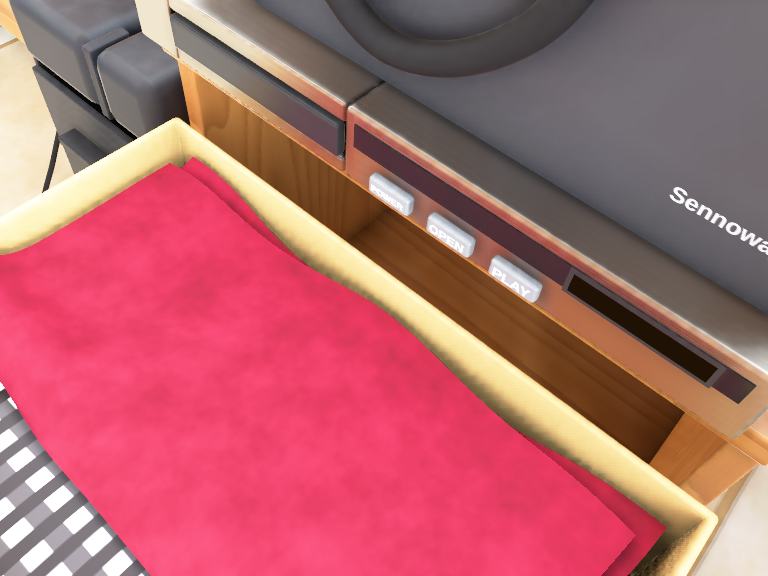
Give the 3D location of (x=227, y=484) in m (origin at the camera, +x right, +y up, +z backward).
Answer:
(-0.073, -0.092, -0.330)

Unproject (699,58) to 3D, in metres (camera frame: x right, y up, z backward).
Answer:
(0.113, 0.082, -0.252)

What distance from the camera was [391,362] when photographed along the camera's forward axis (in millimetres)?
372

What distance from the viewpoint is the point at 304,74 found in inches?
14.63

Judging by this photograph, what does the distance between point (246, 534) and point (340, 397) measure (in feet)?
0.263

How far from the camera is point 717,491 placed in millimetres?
378

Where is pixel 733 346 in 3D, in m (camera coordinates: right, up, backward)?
(0.141, -0.024, -0.285)

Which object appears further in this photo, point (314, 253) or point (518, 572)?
point (314, 253)

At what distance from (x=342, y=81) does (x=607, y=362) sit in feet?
1.660

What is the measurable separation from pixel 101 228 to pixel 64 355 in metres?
0.089

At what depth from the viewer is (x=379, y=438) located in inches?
13.68

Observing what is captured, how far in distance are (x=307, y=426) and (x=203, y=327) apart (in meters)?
0.082

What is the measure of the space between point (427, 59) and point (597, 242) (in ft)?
0.363

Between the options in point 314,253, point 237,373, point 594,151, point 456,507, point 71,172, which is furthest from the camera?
point 71,172

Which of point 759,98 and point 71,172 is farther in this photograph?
point 71,172

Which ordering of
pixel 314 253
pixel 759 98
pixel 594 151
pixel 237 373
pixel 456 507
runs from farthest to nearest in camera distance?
pixel 314 253
pixel 237 373
pixel 456 507
pixel 594 151
pixel 759 98

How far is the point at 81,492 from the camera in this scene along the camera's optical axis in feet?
1.093

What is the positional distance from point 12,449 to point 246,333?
12.5 centimetres

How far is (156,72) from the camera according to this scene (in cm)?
52.9

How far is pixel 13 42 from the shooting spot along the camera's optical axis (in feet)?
3.612

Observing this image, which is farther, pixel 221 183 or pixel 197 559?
pixel 221 183

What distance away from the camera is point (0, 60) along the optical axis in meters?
1.069

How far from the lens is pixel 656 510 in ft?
1.109
